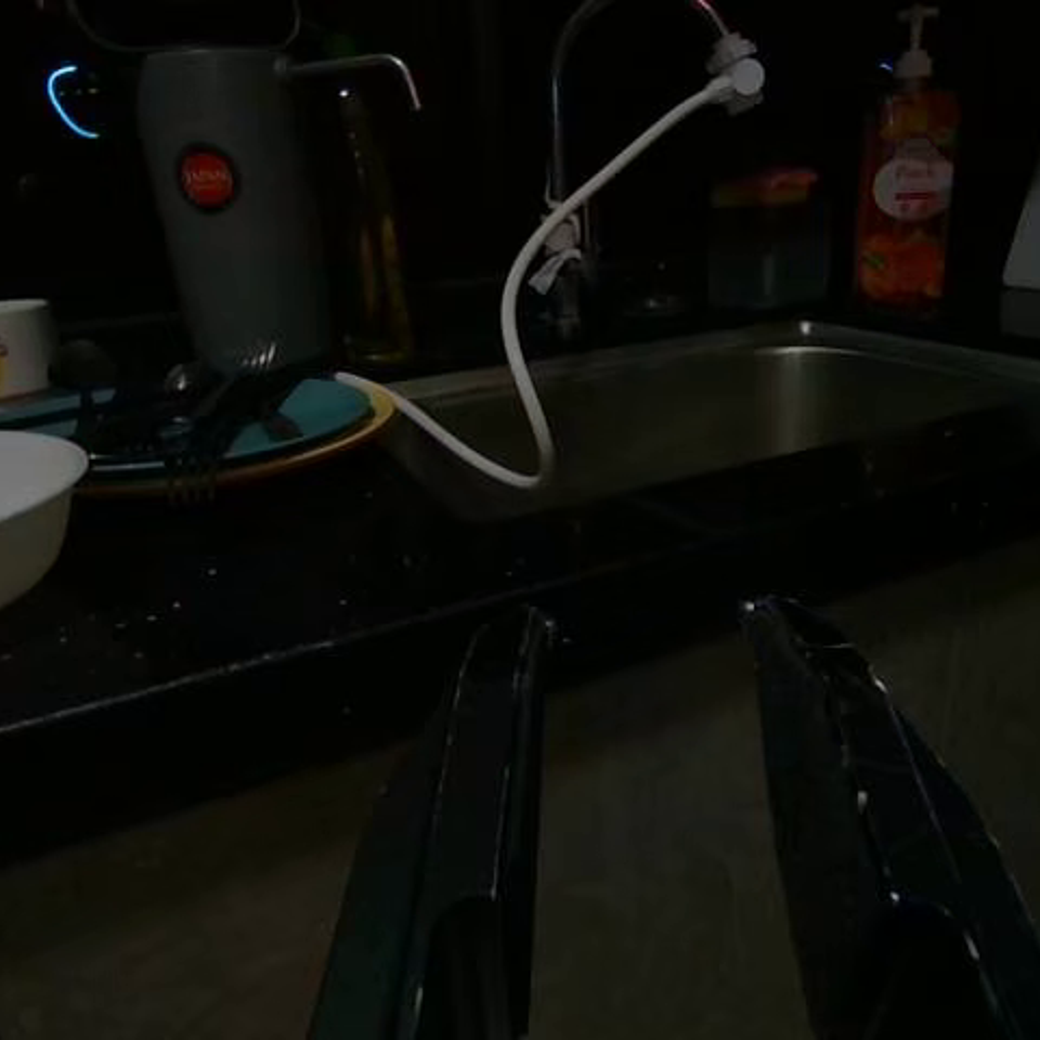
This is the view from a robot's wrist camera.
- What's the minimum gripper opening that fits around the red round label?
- around 39 millimeters
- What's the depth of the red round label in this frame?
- around 619 millimeters
